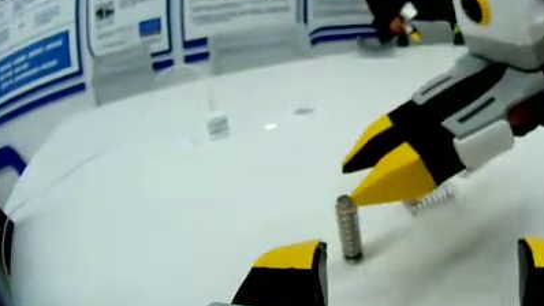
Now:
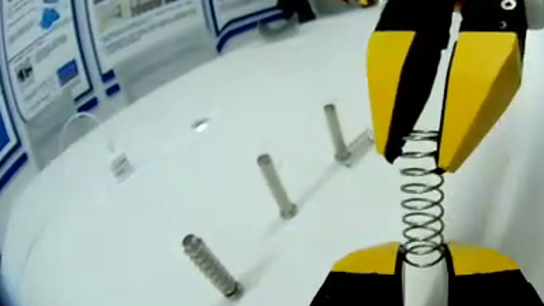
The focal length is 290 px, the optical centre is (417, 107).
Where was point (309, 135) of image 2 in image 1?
hidden
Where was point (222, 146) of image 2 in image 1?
[333, 136]
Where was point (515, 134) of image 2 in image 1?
out of view
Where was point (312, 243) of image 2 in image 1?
[434, 229]
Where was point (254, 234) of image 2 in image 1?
[376, 213]
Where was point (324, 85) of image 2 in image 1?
hidden
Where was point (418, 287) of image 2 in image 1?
hidden
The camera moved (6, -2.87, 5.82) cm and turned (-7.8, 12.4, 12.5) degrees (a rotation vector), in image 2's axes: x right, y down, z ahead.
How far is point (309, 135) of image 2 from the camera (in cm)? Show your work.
Match in image 1: hidden, so can't triangulate
Depth: about 33.1 cm
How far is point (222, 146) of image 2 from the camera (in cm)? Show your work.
Match in image 1: (333, 136)
Lens distortion: too large to triangulate
Depth: about 32.3 cm
